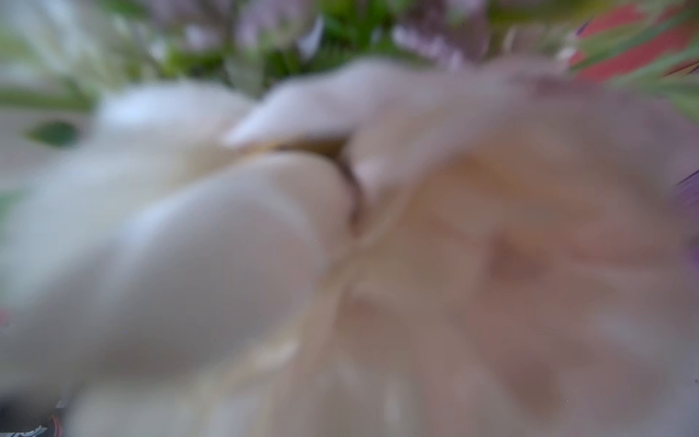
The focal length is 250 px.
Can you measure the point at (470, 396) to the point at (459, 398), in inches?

about 2.0 in

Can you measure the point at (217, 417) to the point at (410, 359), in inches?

about 3.1 in

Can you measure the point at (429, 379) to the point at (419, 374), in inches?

about 1.1 in

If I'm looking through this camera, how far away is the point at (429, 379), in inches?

about 3.1 in

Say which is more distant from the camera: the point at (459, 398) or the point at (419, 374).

the point at (419, 374)

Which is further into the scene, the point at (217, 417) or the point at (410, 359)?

the point at (410, 359)

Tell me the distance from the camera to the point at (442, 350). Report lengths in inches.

about 4.3 in

